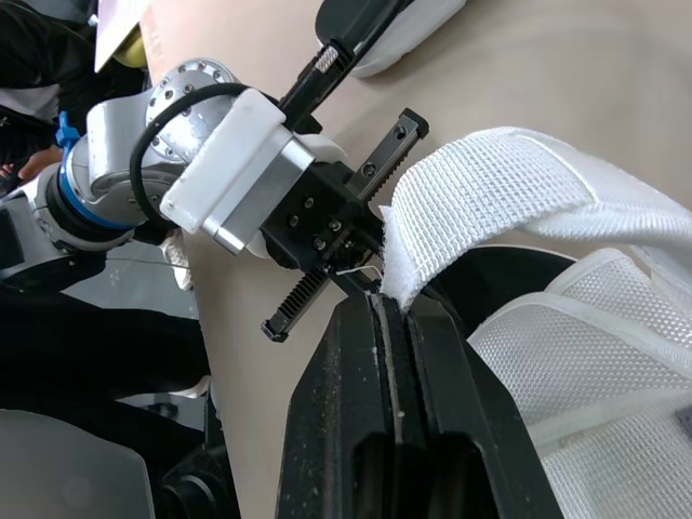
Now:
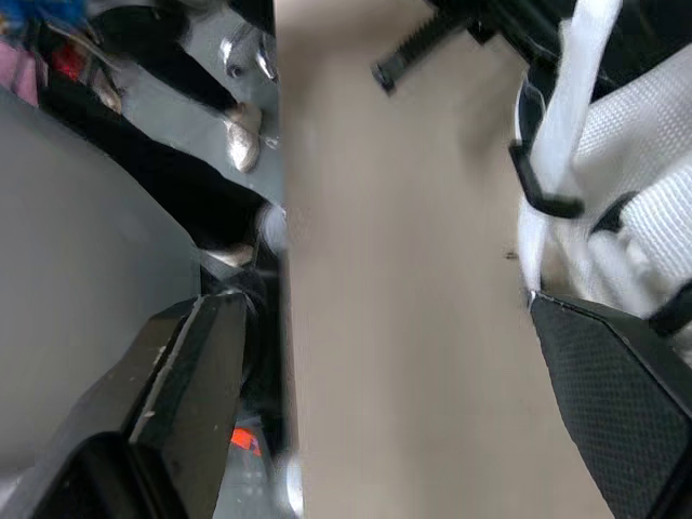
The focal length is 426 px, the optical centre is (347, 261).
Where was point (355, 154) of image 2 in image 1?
[274, 354]
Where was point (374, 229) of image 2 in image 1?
hidden
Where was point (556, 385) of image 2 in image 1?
on the gripper
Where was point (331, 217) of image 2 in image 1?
[266, 419]
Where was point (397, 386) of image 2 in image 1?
out of view
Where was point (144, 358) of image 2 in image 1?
on the gripper
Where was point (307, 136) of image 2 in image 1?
[231, 338]
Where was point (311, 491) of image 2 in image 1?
out of view
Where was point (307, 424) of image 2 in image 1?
out of view
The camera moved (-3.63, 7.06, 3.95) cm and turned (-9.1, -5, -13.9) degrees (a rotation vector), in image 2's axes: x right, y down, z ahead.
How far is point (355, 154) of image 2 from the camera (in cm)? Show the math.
In image 1: (274, 354)
Lens distortion: small
Without the rotation = (274, 354) rotated by (9.1, 5, 13.9) degrees = (301, 270)
Disparity in y = 270 - 154 = 116 px
Pixels from centre = 270 - 261 = 9 px
Depth = (focal length * move down - pixels from centre * move ahead) / disparity = (426 * 7.06 - 9 * 3.95) / 116 = (3007.56 - 35.55) / 116 = 2972.01 / 116 = 25.6 cm
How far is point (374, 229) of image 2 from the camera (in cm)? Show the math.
In image 1: hidden, so can't triangulate
Depth by eye ~ 23.0 cm
